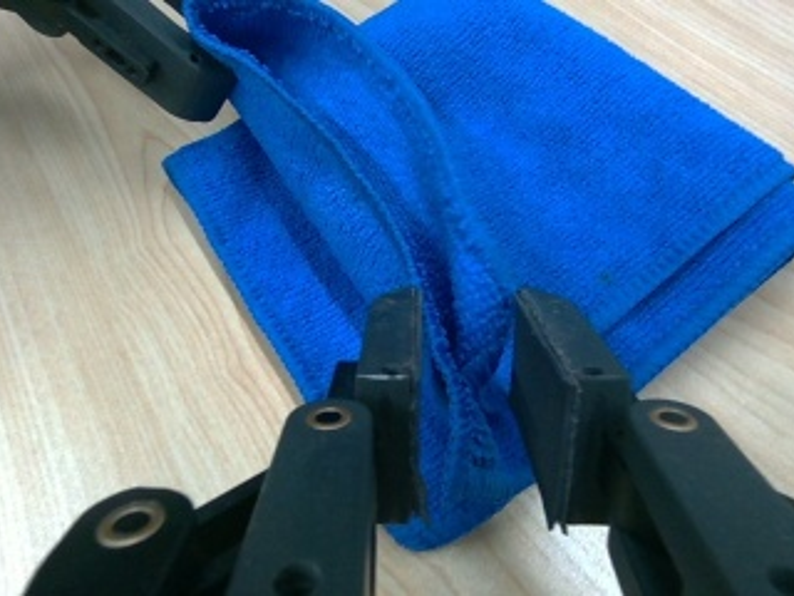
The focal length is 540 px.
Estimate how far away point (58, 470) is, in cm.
14.3
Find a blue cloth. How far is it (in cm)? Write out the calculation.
Position in the image: (455, 105)
Opposite edges: (262, 326), (598, 35)
Span in the image = √((598 − 262)² + (326 − 35)²) = 444 px
Actual span ≈ 13.5 cm
Depth = focal length × actual span / span in the image = 540 × 13.5 / 444 = 16.4 cm
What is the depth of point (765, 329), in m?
0.15
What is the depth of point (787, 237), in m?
0.14
